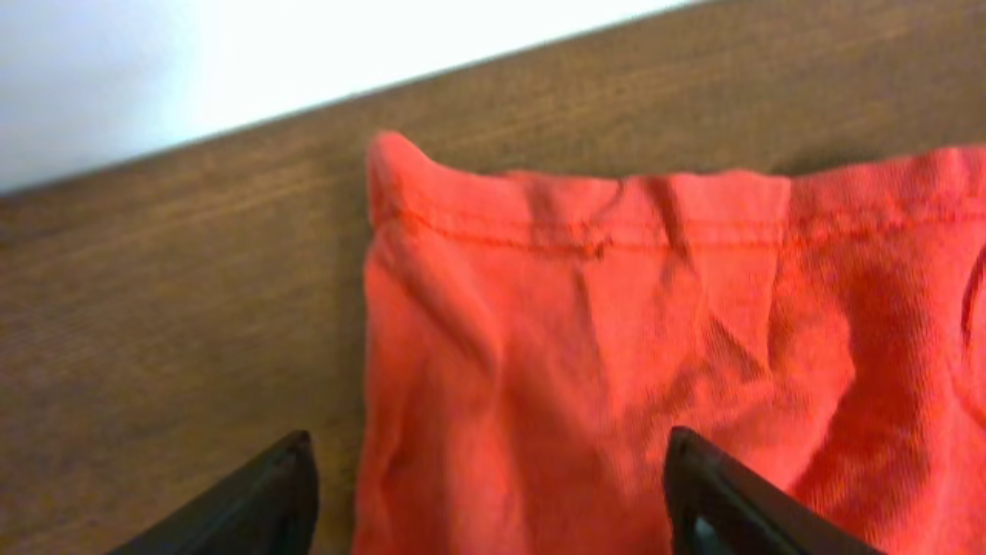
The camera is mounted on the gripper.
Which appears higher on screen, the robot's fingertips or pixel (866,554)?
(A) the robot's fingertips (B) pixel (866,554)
(A) the robot's fingertips
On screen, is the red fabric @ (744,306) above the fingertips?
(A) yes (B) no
(A) yes
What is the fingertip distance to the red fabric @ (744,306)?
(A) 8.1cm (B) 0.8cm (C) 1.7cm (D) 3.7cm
(A) 8.1cm
